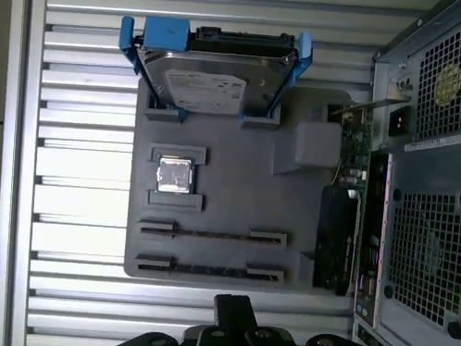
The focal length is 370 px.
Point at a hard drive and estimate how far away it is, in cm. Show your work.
Position in the image: (207, 69)
Edge pixels: (133, 63), (294, 81)
Apparent size = √((294 − 133)² + (81 − 63)²) = 162 px
True size ≈ 11.1 cm
Distance = focal length × true size ÷ apparent size = 370 × 11.1 ÷ 162 = 25.4 cm
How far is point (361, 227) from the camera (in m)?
0.298
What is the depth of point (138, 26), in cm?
37.7
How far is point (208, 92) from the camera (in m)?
0.291
